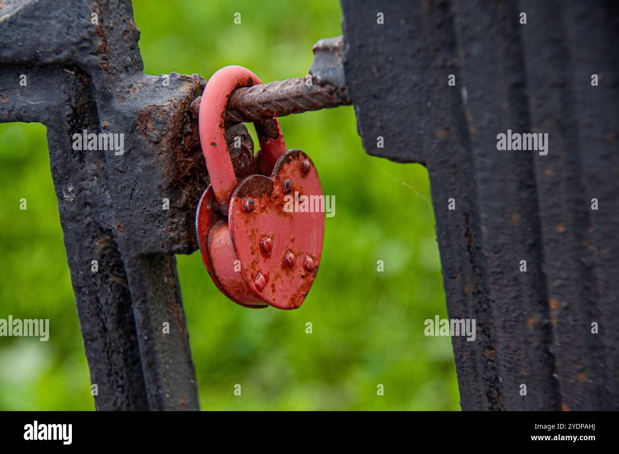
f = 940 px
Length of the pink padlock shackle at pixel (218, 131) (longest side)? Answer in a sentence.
Measured end to end, the pink padlock shackle at pixel (218, 131) is approximately 56 millimeters.
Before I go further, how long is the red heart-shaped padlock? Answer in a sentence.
End to end, the red heart-shaped padlock spans about 98 millimeters.
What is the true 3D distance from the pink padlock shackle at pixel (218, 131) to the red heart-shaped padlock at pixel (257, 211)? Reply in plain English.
Straight-line distance, the pink padlock shackle at pixel (218, 131) to the red heart-shaped padlock at pixel (257, 211): 35 millimeters.
